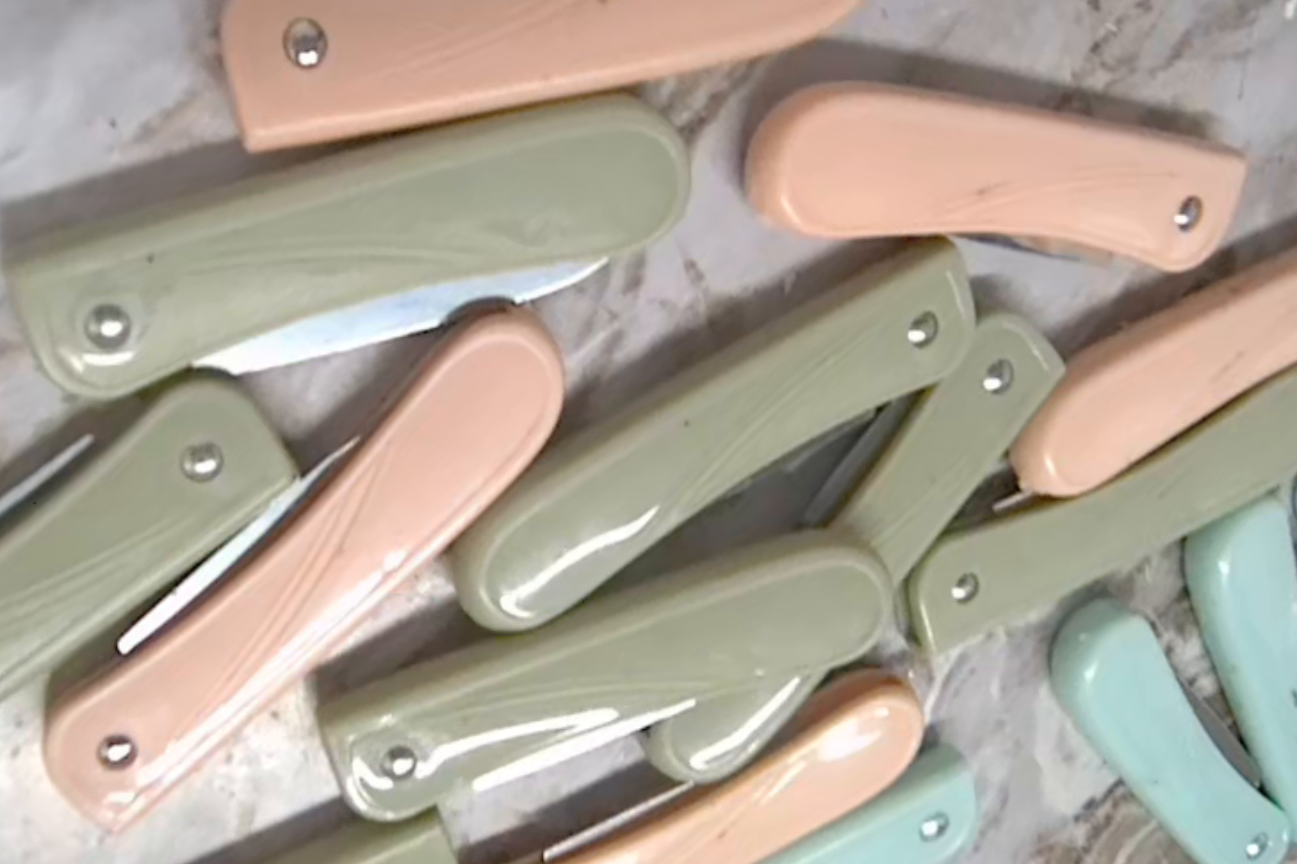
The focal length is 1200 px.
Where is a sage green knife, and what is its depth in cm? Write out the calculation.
Location: (635, 476)
Edges: (459, 587), (966, 273)
Size in the image = √((966 − 459)² + (587 − 273)²) = 596 px
Real size ≈ 9.8 cm
Depth = focal length × real size ÷ size in the image = 1200 × 9.8 ÷ 596 = 19.7 cm
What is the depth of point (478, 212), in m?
0.171
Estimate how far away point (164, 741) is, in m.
0.182
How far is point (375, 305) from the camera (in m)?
0.173
